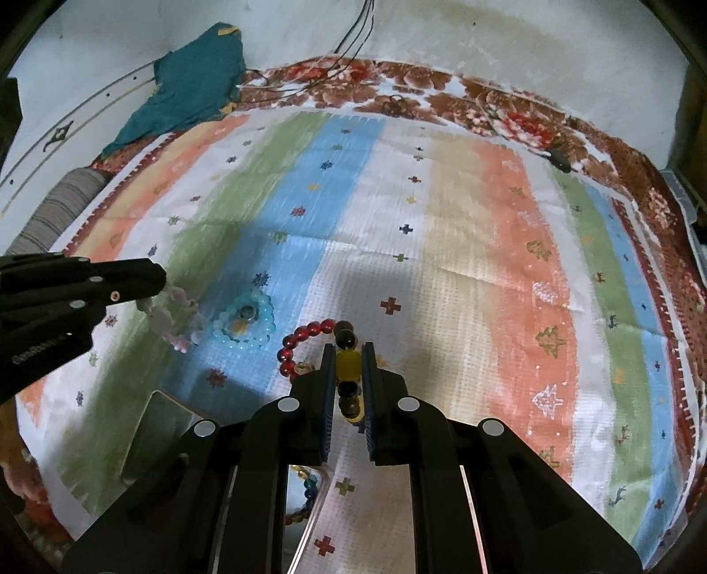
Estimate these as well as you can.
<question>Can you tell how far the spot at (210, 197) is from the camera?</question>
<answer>369 millimeters.</answer>
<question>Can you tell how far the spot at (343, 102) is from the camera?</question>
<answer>571 millimeters.</answer>
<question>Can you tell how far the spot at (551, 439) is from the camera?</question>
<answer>183 millimeters.</answer>
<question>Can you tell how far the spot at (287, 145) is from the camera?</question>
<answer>446 millimeters.</answer>
